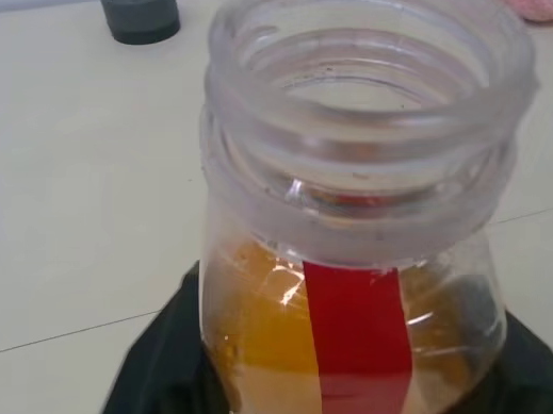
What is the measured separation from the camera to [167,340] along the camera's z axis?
0.215 feet

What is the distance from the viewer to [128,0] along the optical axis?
13.73 inches

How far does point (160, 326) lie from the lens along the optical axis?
6.9 cm

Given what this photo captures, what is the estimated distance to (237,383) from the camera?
64mm

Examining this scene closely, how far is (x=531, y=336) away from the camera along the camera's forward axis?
0.072 m
